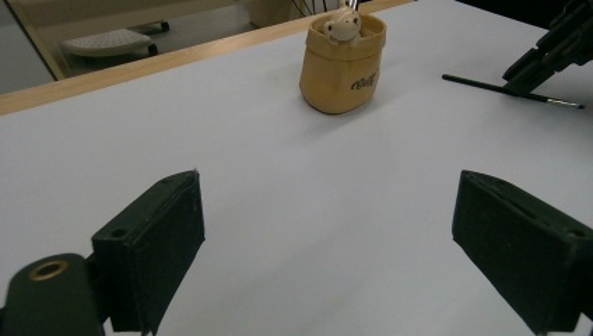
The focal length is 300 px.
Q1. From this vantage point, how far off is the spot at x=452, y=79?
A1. 37.1 cm

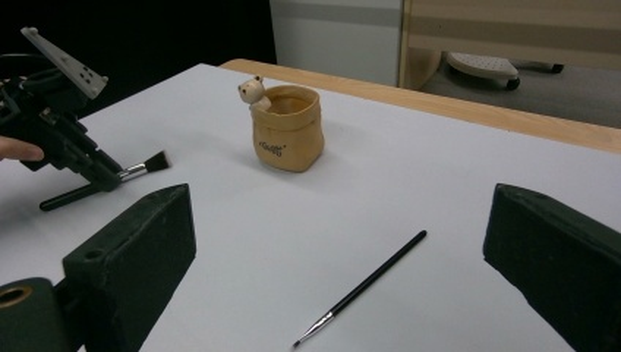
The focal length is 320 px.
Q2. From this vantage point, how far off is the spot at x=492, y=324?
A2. 22.1 cm

